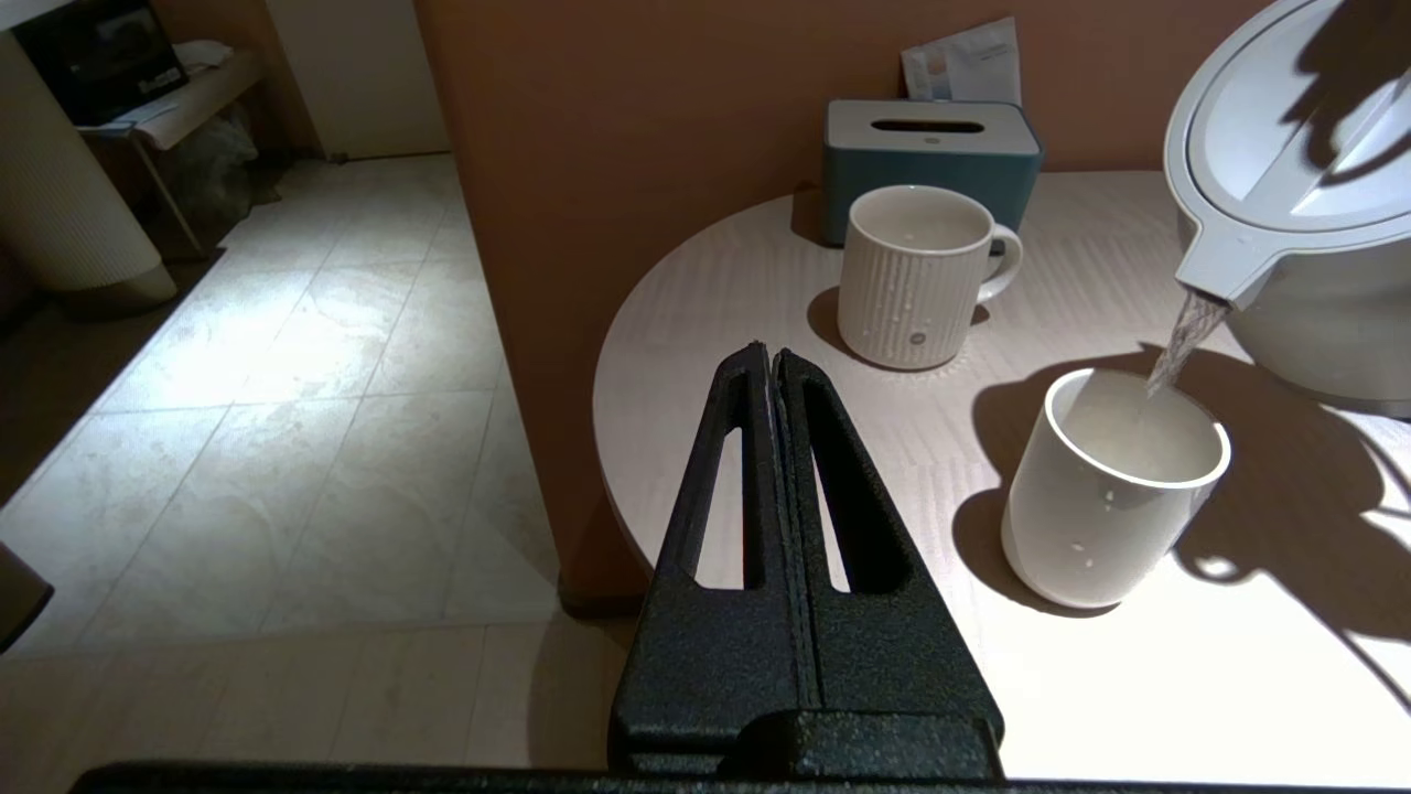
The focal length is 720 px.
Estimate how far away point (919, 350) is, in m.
0.475
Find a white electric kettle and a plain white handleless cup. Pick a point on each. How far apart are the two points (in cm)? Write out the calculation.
White electric kettle: pixel (1301, 208), depth ≈ 26.1 cm
Plain white handleless cup: pixel (1115, 485), depth ≈ 28.6 cm
Difference in the image plane ≈ 12.0 cm
Depth difference = 28.6 - 26.1 = 2.5 cm
Total distance = sqrt(difference in the image plane^2 + depth difference^2) = sqrt(12.0^2 + 2.5^2) = 12.3 cm
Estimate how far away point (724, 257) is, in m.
0.601
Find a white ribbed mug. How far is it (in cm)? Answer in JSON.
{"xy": [914, 275], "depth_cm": 43.8}
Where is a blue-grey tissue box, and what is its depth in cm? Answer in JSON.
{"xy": [933, 138], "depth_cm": 56.2}
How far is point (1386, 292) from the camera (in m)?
0.250
